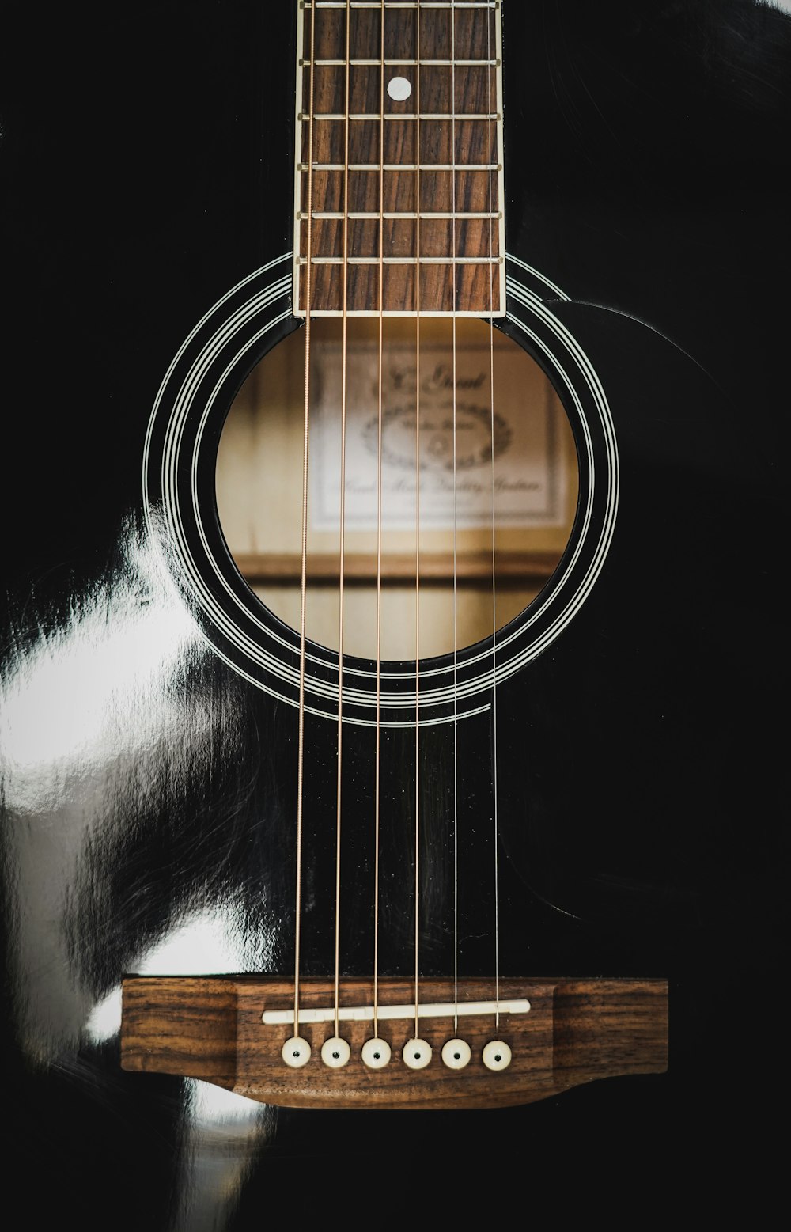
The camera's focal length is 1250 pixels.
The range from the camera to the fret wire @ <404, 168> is thirty-six centimetres.
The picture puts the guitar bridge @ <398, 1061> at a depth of thirty-three centimetres.
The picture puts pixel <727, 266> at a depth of thirty-six centimetres.
